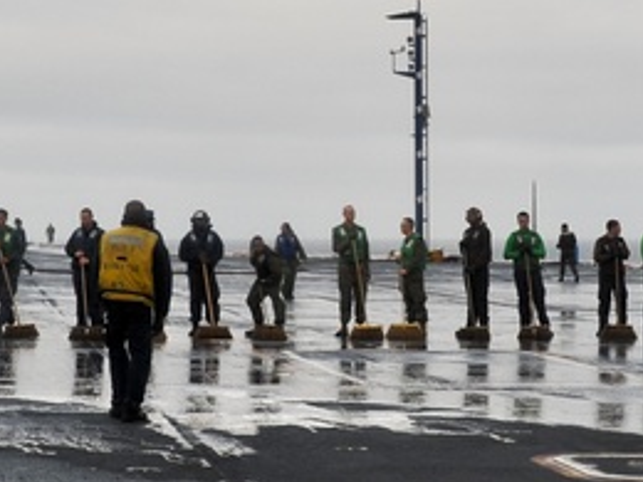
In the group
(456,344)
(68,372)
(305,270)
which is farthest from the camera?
(305,270)

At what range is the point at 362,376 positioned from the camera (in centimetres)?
1851

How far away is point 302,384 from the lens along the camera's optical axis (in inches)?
681

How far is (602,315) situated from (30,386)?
1158cm

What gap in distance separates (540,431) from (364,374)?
5.86m

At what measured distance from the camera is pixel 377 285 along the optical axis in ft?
166

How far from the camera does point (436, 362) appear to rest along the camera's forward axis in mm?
21227

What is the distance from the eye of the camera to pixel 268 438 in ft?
40.6

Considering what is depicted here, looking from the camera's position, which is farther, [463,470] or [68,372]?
[68,372]

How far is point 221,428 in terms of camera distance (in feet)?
42.8

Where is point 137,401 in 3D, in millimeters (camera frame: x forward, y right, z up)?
(13509, -1369, -1194)

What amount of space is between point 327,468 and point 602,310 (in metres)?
16.1

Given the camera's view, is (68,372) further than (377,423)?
Yes

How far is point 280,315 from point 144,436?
13.5 meters

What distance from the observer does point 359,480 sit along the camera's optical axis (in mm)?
10165

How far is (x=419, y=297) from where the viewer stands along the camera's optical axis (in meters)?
26.6

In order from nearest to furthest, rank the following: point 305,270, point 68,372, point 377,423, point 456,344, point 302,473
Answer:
point 302,473, point 377,423, point 68,372, point 456,344, point 305,270

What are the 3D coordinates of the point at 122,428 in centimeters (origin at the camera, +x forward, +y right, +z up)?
(1292, -142, -134)

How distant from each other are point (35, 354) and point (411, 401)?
7.08 meters

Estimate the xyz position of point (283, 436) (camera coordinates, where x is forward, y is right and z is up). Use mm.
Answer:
(12527, -265, -1342)

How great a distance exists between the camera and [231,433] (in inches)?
501

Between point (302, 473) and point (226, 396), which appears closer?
point (302, 473)

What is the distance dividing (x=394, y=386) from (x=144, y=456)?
6223 millimetres
